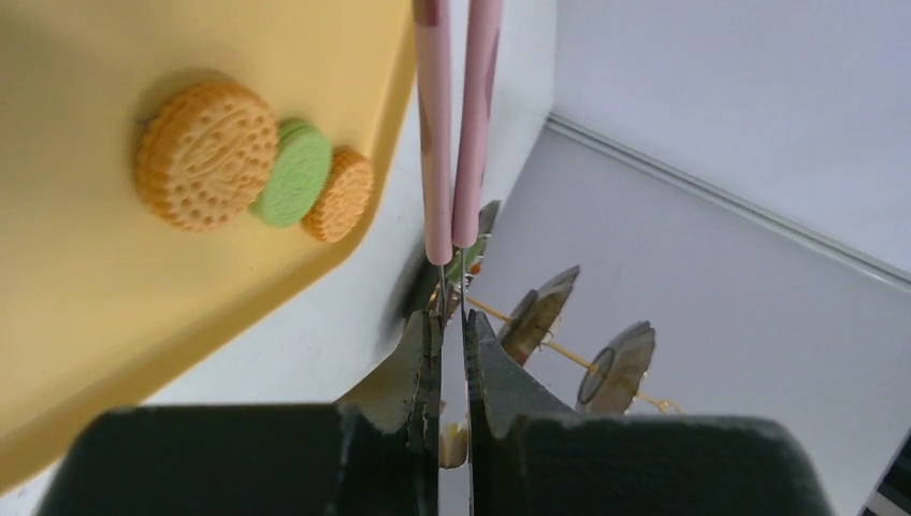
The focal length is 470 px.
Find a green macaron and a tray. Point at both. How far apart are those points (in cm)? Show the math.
Green macaron: at (295, 183), depth ≈ 19.6 cm
Tray: at (131, 292), depth ≈ 15.0 cm
Offset across the image ≈ 5.7 cm
Depth offset = 19.6 − 15.0 = 4.6 cm
Distance = √(offset across the image² + depth offset²) = √(5.7² + 4.6²) = 7.3 cm
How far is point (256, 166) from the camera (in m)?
0.161
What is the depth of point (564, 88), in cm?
84.7
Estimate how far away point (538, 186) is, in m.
1.002
